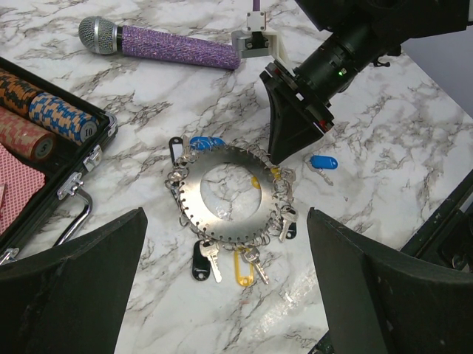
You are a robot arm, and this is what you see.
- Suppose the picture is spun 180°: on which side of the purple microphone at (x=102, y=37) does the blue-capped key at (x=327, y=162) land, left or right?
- Left
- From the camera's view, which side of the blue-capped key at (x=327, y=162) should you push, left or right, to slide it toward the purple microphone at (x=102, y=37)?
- Right
